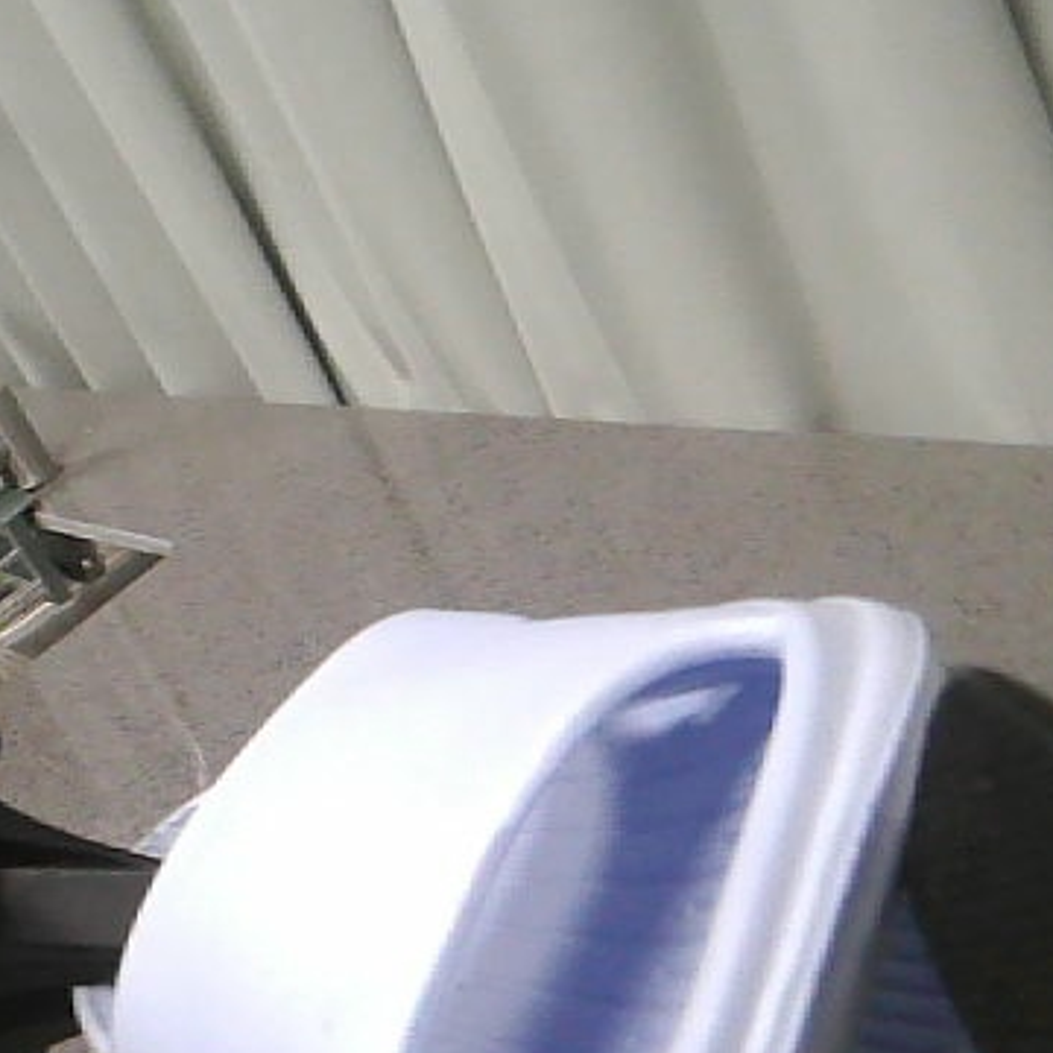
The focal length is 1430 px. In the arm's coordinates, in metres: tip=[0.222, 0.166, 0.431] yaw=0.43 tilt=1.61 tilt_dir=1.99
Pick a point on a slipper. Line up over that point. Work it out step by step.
Slipper: at (334, 957)
Where the gripper would land: (511, 997)
Error right in the image ≈ -0.017 m
Error up in the image ≈ 0.012 m
Image right, in the arm's axes = (cos(yaw), sin(yaw)) = (cos(0.43), sin(0.43)) = (0.909, 0.417)
Image up, in the arm's axes = (-sin(yaw), cos(yaw)) = (-0.417, 0.909)
Move = error right × image right + error up × image up = -0.017 × (0.909, 0.417) + 0.012 × (-0.417, 0.909) = (-0.020, 0.004) m
Goal = tip + move = (0.222, 0.166) + (-0.020, 0.004) = (0.202, 0.170) m
Distance to move = √((-0.020)² + 0.004²) = 0.02040 m
Lined up already (within 0.02 m)? 0.02040 ≥ 0.02, so no
